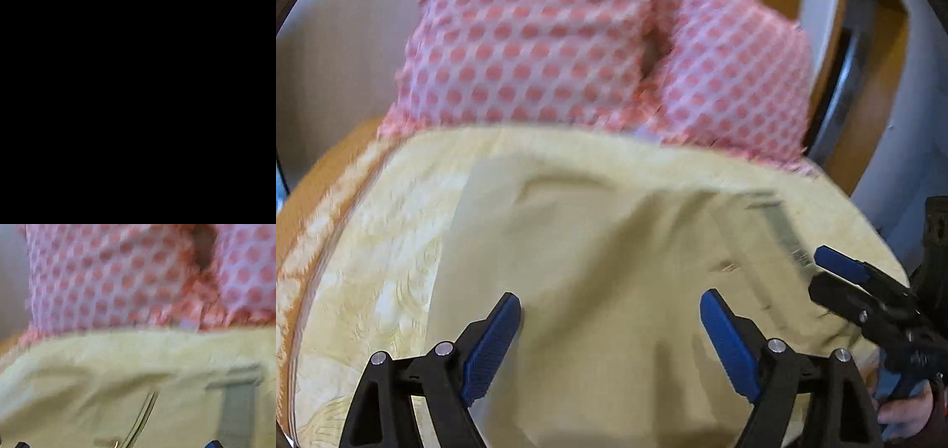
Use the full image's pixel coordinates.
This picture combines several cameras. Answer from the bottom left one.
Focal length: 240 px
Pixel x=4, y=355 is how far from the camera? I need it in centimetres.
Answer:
53.7 cm
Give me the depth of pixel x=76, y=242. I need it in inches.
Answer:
19.1 in
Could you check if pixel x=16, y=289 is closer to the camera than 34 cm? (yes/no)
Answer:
no
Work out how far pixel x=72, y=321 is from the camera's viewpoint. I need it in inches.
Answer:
20.4 in
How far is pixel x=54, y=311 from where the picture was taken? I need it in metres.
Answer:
0.528 m
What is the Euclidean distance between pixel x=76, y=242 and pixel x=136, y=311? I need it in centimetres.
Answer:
21.1 cm
